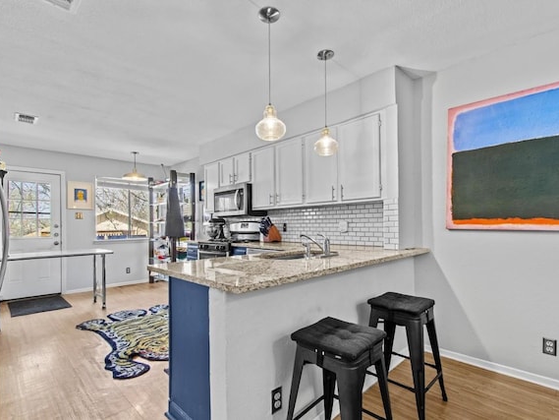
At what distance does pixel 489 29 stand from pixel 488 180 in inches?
44.2

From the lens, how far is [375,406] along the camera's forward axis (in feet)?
6.94

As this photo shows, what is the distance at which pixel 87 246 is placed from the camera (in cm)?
596

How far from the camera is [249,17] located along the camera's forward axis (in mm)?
2146

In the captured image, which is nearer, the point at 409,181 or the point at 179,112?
the point at 409,181

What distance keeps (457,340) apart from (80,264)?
235 inches

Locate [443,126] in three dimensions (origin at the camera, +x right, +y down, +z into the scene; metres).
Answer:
(1.48, -0.75, 2.91)

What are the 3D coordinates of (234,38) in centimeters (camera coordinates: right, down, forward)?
(-34, -127, 239)

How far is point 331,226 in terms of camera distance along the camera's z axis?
3.74m

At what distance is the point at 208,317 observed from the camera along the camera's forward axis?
1.67 m

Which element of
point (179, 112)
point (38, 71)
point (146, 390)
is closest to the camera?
point (146, 390)

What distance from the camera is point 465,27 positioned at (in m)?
2.30

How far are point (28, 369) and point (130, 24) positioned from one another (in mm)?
2876

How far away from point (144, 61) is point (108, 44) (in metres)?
0.31

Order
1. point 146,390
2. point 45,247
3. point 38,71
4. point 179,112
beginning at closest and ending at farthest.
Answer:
point 146,390
point 38,71
point 179,112
point 45,247

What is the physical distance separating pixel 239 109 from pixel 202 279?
277 cm

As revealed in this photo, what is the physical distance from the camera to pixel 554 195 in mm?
2319

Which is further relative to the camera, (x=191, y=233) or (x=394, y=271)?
(x=191, y=233)

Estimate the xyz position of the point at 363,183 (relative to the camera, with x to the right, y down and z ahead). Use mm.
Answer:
(807, -256, 3107)

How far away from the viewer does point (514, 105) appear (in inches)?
98.4

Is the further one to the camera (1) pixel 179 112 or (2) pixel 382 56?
(1) pixel 179 112

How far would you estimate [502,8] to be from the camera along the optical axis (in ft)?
6.90

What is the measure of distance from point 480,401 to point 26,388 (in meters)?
3.27
